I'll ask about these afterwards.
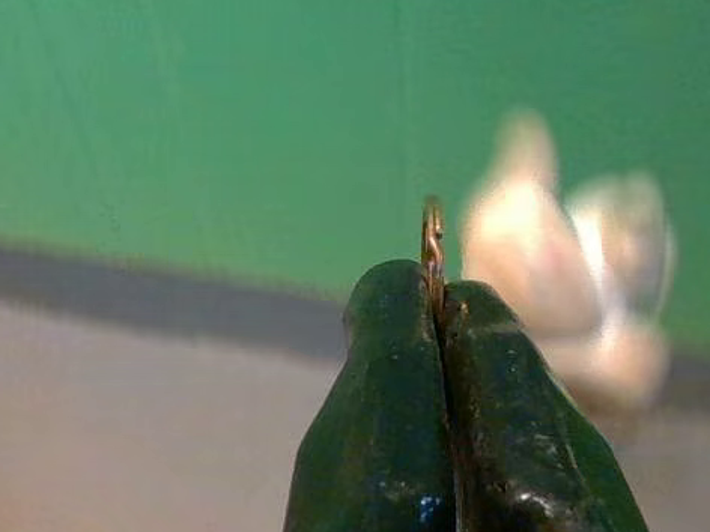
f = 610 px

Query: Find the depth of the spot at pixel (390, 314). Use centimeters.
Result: 7.6 centimeters
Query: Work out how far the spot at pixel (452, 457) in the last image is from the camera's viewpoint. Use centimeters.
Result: 6.1 centimeters
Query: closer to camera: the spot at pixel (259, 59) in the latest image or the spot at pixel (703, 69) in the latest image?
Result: The spot at pixel (703, 69) in the latest image
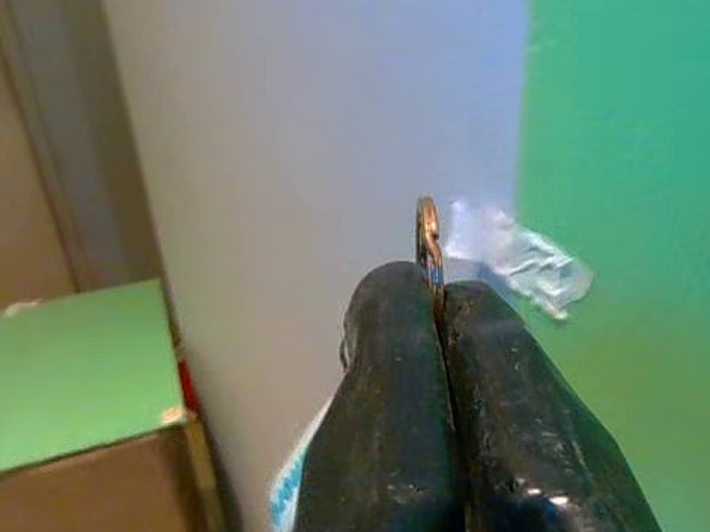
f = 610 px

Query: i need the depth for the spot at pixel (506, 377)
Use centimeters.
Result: 6.6 centimeters
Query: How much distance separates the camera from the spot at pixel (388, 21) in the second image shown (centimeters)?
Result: 23.5 centimeters
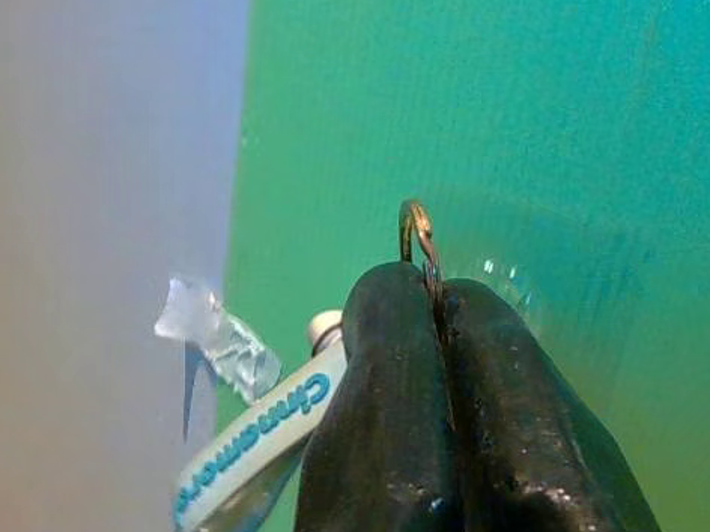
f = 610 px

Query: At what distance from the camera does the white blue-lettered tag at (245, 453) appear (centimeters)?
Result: 9.8 centimeters
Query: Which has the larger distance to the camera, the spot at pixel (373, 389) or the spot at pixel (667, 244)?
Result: The spot at pixel (667, 244)
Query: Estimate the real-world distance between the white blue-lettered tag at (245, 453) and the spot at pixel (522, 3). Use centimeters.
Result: 9.9 centimeters
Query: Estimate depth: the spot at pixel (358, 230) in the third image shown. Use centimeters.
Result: 15.8 centimeters
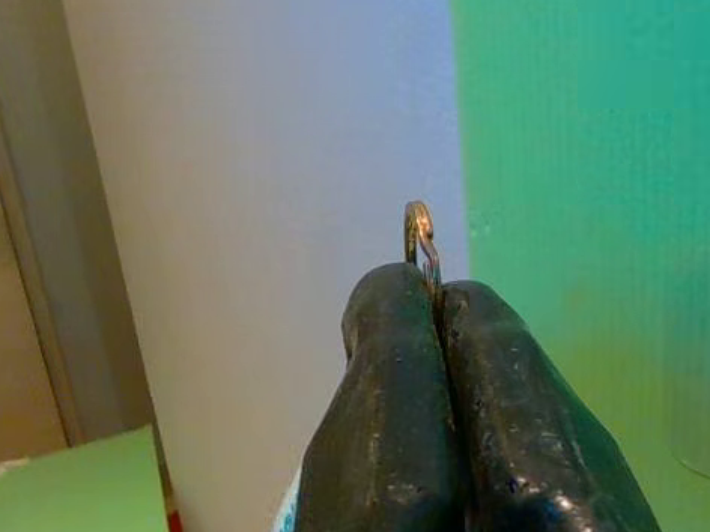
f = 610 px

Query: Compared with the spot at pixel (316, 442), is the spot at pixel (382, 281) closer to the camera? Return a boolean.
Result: False
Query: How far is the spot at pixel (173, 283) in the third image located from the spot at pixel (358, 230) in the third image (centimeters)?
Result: 11.0 centimeters
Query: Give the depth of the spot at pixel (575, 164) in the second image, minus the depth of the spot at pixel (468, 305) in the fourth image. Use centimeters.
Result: 8.3 centimeters
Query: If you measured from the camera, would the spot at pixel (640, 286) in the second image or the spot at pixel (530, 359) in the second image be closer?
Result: The spot at pixel (530, 359) in the second image
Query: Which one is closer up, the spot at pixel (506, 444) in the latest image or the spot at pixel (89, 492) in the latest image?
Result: The spot at pixel (506, 444) in the latest image
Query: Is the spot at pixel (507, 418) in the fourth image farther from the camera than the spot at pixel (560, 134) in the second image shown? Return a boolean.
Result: False
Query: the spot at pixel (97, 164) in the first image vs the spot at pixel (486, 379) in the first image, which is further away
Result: The spot at pixel (97, 164) in the first image
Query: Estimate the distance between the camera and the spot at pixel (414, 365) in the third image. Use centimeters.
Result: 6.7 centimeters
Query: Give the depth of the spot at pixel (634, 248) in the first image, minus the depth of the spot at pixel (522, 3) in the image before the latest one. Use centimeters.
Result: 6.6 centimeters
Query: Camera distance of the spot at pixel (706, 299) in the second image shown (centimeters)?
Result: 13.9 centimeters
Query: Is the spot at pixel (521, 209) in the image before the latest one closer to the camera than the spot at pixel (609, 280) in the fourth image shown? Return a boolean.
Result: True
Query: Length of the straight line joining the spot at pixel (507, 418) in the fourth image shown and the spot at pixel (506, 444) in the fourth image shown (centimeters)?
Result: 0.3 centimeters
